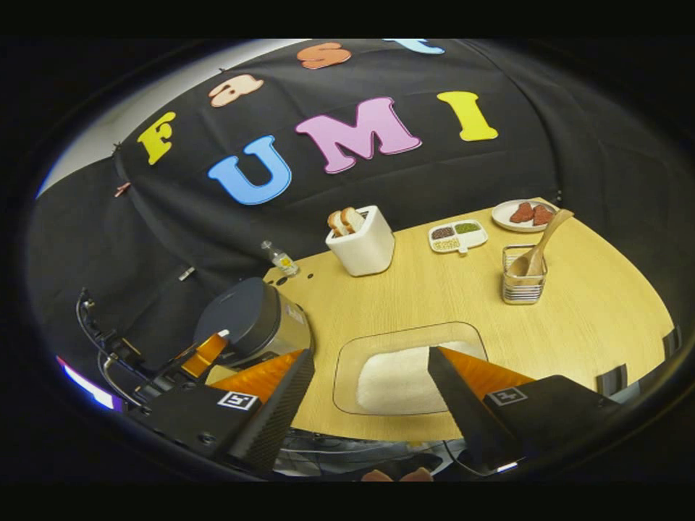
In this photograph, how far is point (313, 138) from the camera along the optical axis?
0.65m

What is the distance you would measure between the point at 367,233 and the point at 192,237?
860 mm

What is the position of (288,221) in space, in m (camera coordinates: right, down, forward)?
(-0.260, -0.198, 0.924)

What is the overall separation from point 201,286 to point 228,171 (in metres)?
0.66

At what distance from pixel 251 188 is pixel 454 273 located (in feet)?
2.76

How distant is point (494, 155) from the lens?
0.57 metres

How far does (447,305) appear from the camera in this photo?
41.1cm

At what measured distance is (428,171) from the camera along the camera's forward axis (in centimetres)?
68.4

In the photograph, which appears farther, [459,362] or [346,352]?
[346,352]

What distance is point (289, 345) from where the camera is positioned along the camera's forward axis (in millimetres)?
404

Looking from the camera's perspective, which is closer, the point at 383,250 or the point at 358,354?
the point at 358,354

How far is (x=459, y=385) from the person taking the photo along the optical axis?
80mm

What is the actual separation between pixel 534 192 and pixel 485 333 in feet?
2.62

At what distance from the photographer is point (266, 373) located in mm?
105

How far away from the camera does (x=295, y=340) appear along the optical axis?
16.71 inches

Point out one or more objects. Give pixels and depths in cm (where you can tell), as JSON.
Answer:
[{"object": "white toaster", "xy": [362, 242], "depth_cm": 55.3}, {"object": "table", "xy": [590, 319]}, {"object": "rice cooker", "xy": [254, 325], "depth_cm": 35.7}, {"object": "plate", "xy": [504, 214], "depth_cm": 54.6}, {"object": "wooden spoon", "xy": [539, 242]}, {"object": "small bottle", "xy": [279, 258], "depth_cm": 81.8}]

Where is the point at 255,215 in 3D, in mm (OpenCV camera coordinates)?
(-434, -244, 946)

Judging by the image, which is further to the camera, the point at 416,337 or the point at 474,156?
the point at 474,156
